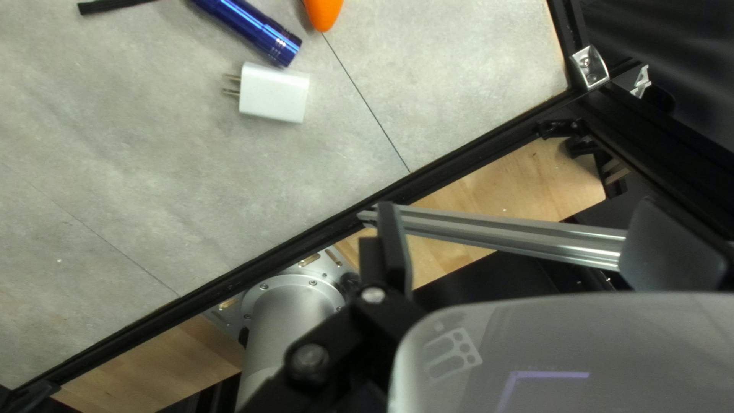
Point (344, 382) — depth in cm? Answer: 10.2 cm
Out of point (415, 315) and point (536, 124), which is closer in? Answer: point (415, 315)
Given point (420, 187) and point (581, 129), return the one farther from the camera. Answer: point (420, 187)
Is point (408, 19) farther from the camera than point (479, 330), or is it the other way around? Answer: point (408, 19)
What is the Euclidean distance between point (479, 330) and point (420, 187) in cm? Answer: 32.4 cm
